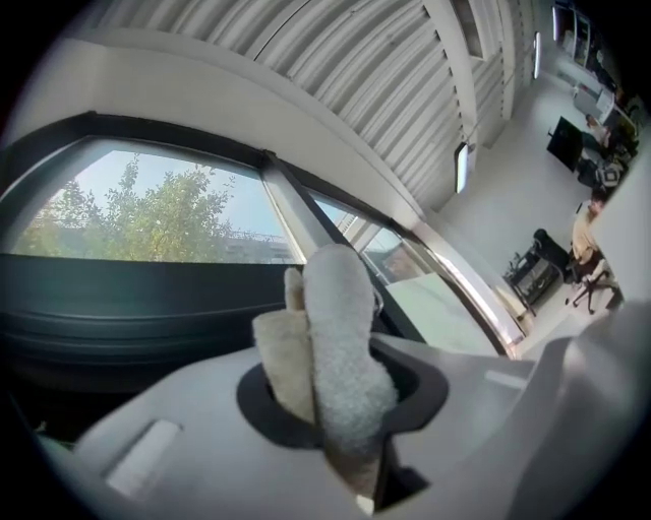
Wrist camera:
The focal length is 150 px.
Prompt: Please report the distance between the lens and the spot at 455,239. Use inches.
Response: 92 in

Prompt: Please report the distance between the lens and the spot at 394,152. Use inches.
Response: 53 in

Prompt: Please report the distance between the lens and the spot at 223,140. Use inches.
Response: 20 in

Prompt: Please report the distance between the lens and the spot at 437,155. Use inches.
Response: 66 in

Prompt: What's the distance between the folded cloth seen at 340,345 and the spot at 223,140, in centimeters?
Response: 87 cm

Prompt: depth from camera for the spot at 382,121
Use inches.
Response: 41 in

